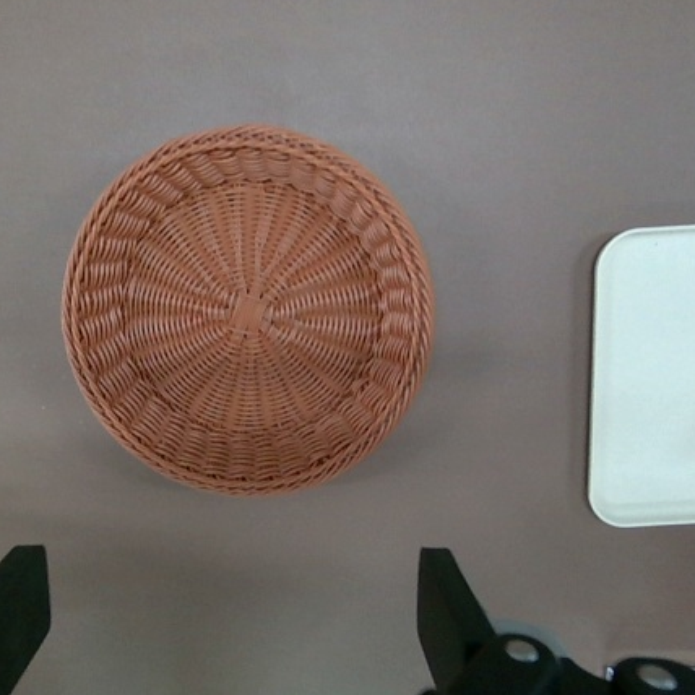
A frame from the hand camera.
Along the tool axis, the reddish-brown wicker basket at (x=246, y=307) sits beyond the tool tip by 385 millimetres.
